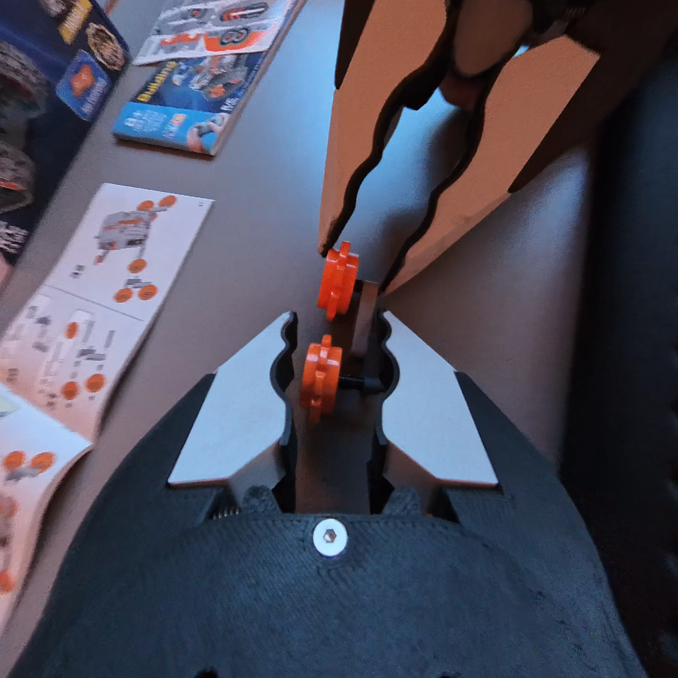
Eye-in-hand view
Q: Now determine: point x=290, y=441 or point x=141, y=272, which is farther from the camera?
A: point x=141, y=272
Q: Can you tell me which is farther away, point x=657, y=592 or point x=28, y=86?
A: point x=28, y=86
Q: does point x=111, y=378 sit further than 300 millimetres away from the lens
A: no
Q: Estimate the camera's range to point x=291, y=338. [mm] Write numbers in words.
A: one hundred twenty-three millimetres
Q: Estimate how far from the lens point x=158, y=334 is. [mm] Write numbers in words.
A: one hundred ninety-one millimetres
